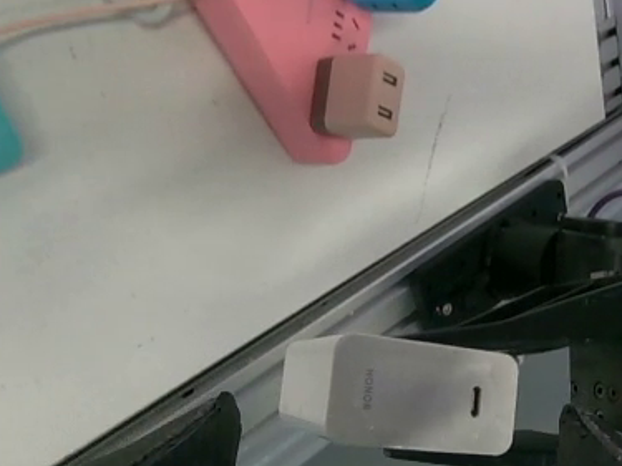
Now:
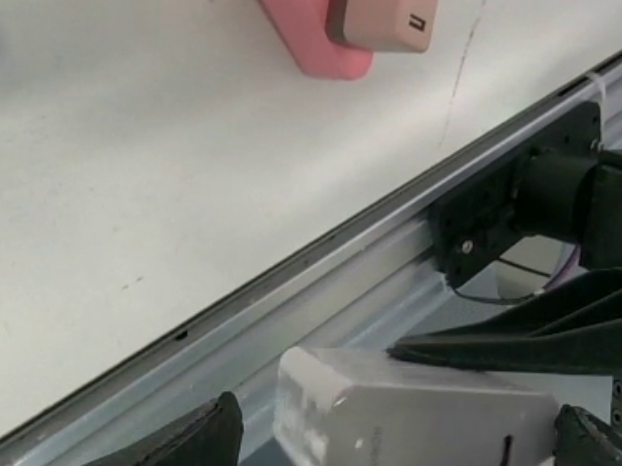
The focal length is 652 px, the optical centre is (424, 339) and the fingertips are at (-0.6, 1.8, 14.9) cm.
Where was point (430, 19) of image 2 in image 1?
[396, 109]
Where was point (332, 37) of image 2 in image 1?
[316, 129]
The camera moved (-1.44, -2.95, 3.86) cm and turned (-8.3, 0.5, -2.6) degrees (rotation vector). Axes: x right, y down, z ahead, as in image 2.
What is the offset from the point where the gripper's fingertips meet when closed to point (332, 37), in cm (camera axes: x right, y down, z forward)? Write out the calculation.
In image 1: (316, 129)
Lens distortion: small, but the point shifts too little to triangulate reliably
Depth ≈ 30.5 cm
Right of the camera ≈ -4.3 cm
Down from the camera ≈ -14.3 cm
Offset = (right, down, depth) − fingertips = (-4.3, -14.3, 30.5) − (-0.6, 1.8, 14.9) = (-3.7, -16.1, 15.6) cm
Between the fingers? no
